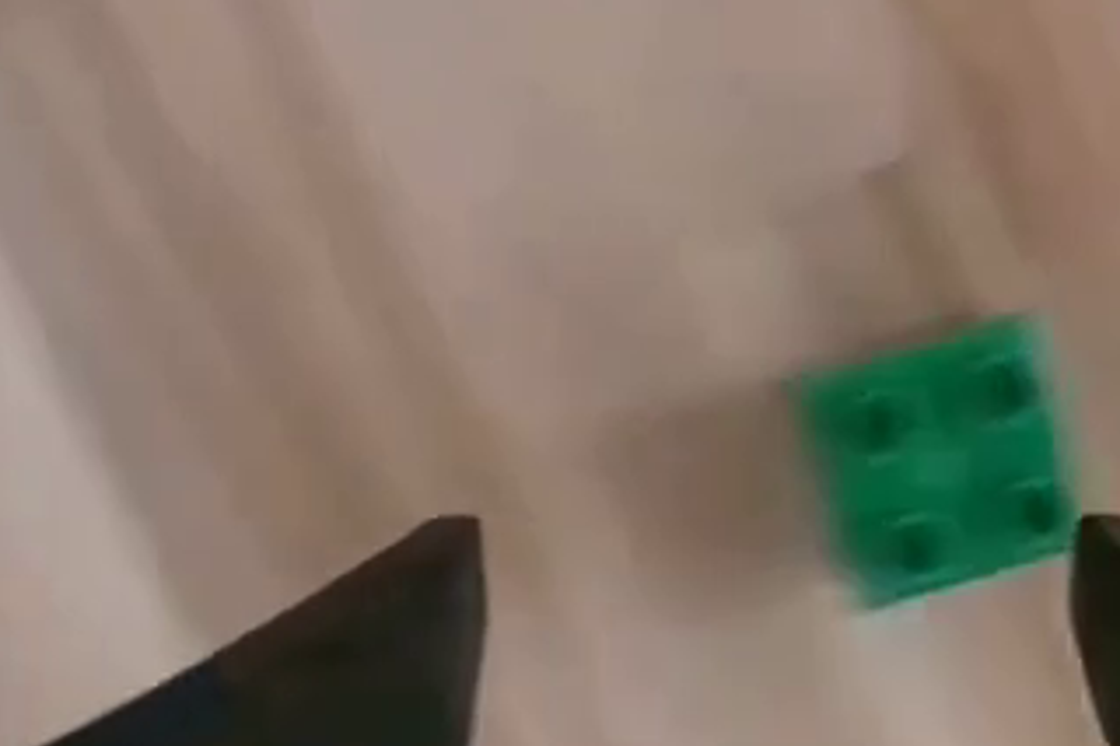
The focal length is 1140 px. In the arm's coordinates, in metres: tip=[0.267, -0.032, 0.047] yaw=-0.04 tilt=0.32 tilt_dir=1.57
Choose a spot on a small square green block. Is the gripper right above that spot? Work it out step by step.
Small square green block: pixel (929, 422)
Where the gripper would land: (761, 474)
Gap right in the picture ≈ 0.022 m
Gap up in the picture ≈ 0.009 m
Picture right, in the arm's axes = (cos(yaw), sin(yaw)) = (cos(-0.04), sin(-0.04)) = (0.999, -0.040)
Picture up, in the arm's axes = (-sin(yaw), cos(yaw)) = (0.040, 0.999)
Move = gap right * picture right + gap up * picture up = 0.022 * (0.999, -0.040) + 0.009 * (0.040, 0.999) = (0.022, 0.008) m
Goal = tip + move = (0.267, -0.032) + (0.022, 0.008) = (0.289, -0.024) m
Length of the move = sqrt(0.022^2 + 0.008^2) = 0.023 m
Lined up (within 0.02 m)? 0.023 >= 0.02, so no
